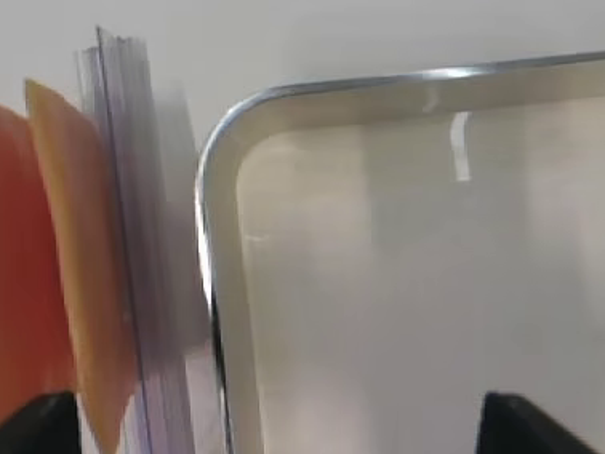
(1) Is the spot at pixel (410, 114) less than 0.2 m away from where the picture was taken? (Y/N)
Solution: N
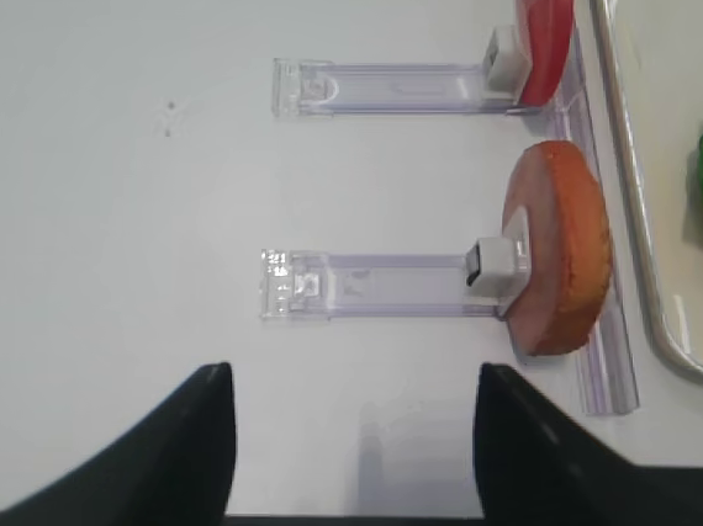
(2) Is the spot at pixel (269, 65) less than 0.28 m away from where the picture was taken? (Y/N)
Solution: N
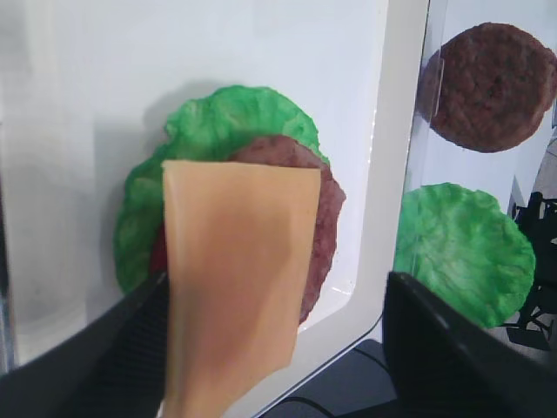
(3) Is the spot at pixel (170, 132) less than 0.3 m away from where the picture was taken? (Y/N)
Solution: Y
